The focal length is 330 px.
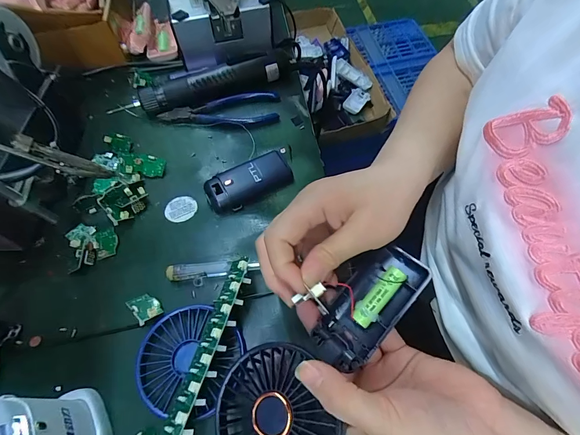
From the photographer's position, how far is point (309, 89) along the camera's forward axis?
2.855 ft

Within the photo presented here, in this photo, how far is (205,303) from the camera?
30.0 centimetres

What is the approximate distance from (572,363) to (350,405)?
12.0cm

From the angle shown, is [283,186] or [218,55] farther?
[218,55]

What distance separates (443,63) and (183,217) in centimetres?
32.8

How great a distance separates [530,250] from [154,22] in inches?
21.84

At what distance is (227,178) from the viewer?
347 mm

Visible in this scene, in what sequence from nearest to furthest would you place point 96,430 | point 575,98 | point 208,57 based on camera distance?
point 575,98, point 96,430, point 208,57

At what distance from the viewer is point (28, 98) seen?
329 millimetres

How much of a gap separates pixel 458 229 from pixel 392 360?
11.5 centimetres

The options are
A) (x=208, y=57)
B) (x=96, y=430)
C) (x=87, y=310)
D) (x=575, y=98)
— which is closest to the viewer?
(x=575, y=98)

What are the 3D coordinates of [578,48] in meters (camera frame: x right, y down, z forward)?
(0.164, -0.096, 0.186)

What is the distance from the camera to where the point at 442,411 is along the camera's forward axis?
0.188 m

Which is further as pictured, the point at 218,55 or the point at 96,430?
the point at 218,55

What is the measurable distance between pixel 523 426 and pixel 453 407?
0.041m

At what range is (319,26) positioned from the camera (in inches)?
40.34

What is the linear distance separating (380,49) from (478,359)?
100.4 cm

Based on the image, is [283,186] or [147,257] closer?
[147,257]

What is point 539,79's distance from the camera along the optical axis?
0.205 metres

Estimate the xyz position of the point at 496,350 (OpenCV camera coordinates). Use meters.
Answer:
(0.158, 0.102, 0.251)

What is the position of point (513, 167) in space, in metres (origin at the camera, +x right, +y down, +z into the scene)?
(0.144, -0.032, 0.210)

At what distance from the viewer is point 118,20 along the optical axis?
1.617 ft

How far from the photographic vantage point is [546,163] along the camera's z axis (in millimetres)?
194
